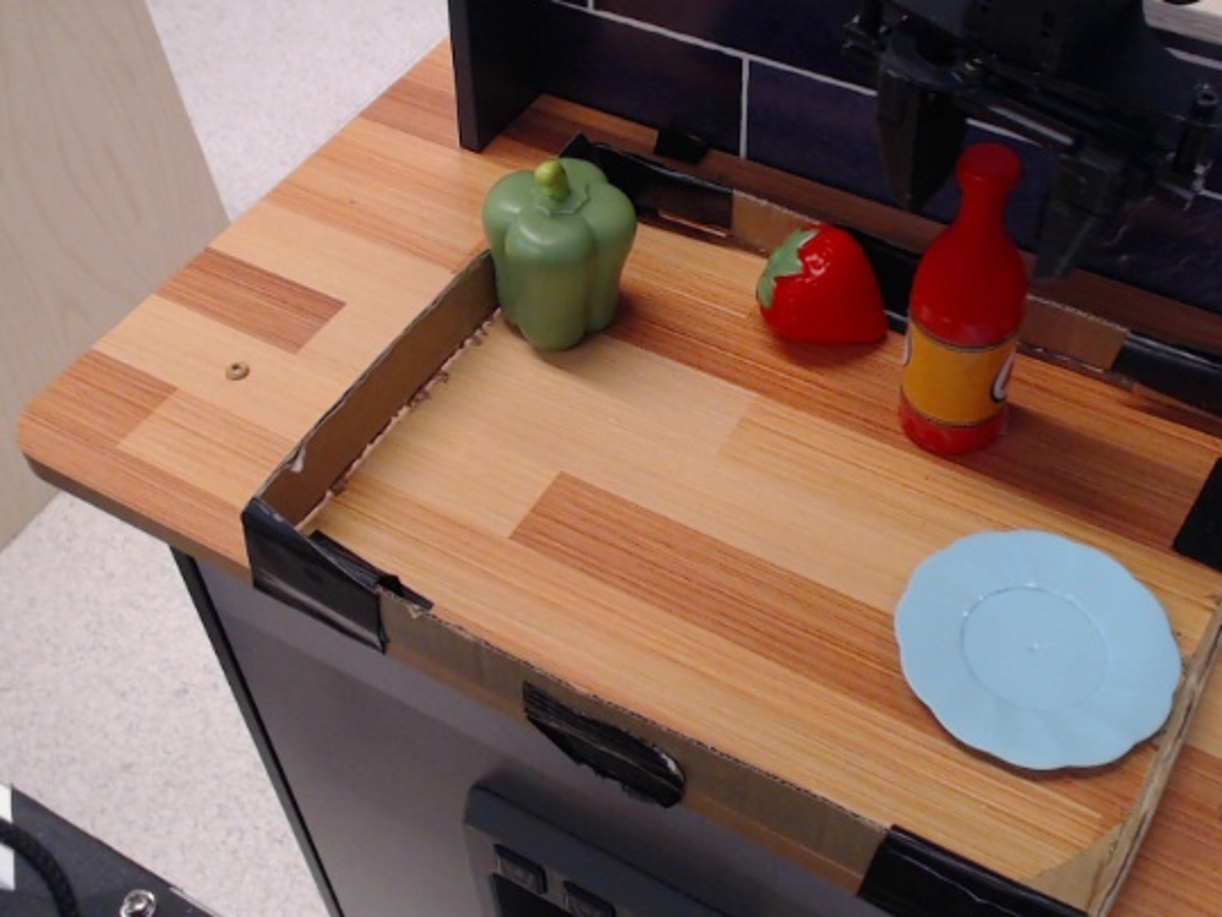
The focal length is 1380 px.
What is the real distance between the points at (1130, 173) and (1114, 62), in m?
0.028
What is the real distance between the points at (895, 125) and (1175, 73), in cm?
7.4
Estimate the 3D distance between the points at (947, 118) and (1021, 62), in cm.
5.2
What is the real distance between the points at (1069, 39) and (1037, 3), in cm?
1.1
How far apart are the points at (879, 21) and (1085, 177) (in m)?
0.071
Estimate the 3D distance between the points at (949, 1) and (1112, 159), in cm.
5.8
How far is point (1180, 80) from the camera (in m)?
0.327
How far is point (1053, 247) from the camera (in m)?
0.366
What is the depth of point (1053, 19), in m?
0.317
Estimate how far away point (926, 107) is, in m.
0.366
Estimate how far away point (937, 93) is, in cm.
36.2
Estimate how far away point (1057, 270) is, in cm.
37.2
